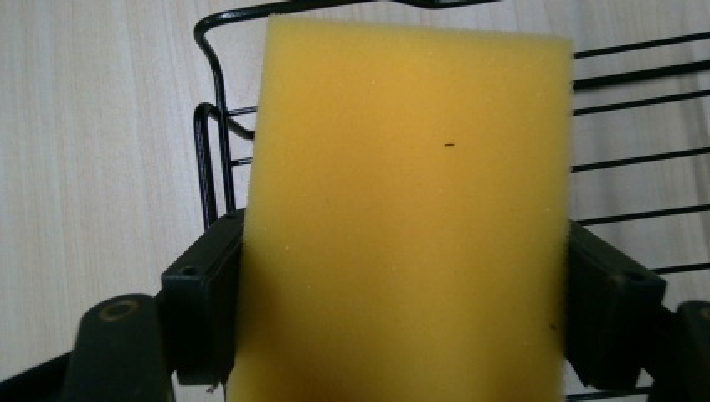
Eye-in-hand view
Query: How far from the camera would you say the sponge seen at 402,218 is?
Result: Its depth is about 74 millimeters.
Query: How distant is the spot at pixel 384,221 from the sponge seen at 402,218?
Result: Around 4 millimeters.
Query: Estimate depth: the spot at pixel 553,376.
Result: Its depth is about 75 millimeters.
Query: How far back from the lens is the spot at pixel 171,188?
Result: That's 159 millimeters.
Query: Tell me how far into the scene the spot at pixel 529,270 sits, measured from the camera.
Result: It's 75 millimeters away.
